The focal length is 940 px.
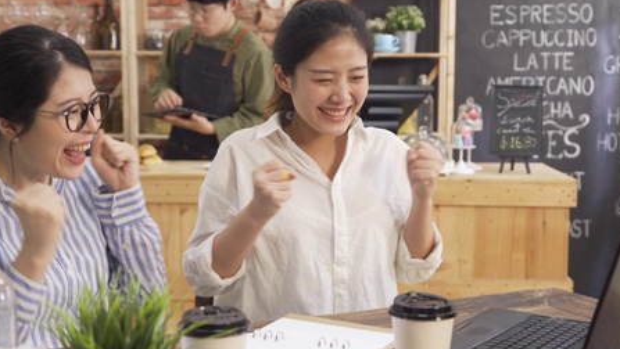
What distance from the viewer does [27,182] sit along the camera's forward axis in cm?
198

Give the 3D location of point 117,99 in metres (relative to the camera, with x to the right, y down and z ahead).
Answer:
(-1.07, -0.42, 5.26)

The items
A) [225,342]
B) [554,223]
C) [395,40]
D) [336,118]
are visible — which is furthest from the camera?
[395,40]

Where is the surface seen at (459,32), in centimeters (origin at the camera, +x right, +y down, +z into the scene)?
(83, -78, 519)

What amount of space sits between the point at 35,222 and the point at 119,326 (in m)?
0.52

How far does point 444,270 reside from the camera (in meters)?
3.95

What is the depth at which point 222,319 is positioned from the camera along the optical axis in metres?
1.27

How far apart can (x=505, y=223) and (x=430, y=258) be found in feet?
6.04

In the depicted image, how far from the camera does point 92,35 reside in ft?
17.1

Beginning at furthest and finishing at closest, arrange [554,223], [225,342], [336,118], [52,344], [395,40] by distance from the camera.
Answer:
[395,40]
[554,223]
[336,118]
[52,344]
[225,342]

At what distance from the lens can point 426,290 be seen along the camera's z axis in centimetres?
389

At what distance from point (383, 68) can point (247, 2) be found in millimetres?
834

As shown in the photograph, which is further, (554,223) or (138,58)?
(138,58)

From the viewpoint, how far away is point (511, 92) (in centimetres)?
415

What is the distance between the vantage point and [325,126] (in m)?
2.12

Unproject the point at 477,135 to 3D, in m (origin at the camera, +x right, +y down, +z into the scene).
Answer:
(0.93, -0.22, 5.22)

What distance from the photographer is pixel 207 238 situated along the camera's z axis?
83.4 inches

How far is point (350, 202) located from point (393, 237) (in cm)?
13

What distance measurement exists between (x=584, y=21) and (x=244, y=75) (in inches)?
76.2

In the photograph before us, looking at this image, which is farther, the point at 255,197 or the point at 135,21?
the point at 135,21

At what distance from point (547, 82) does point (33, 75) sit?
3.83 metres

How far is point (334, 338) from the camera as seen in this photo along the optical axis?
1650mm

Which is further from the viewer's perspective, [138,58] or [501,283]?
[138,58]
